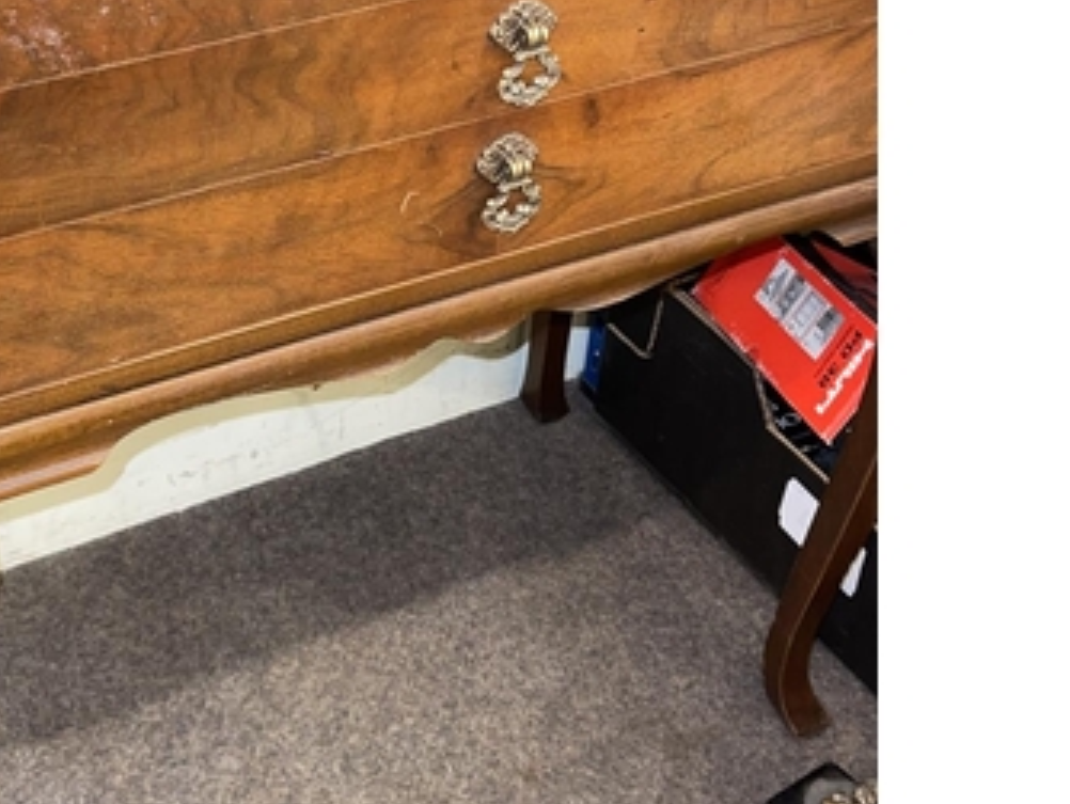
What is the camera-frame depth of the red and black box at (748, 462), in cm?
147.3
